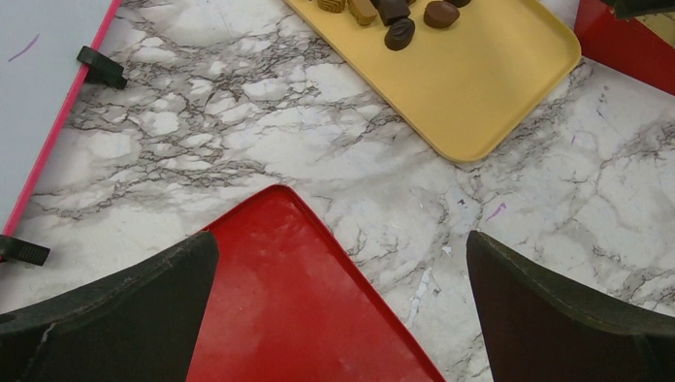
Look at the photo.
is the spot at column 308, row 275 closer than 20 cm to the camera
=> No.
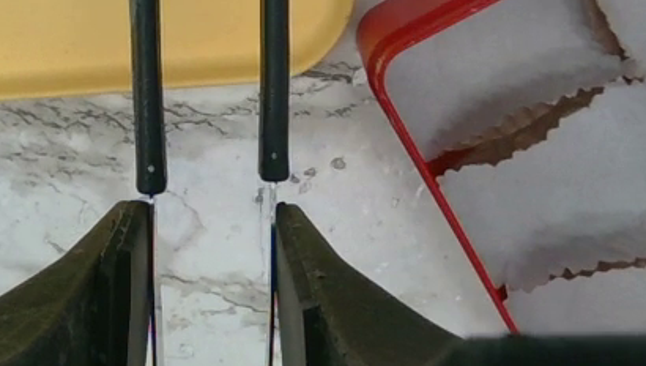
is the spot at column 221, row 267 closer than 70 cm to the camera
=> Yes.
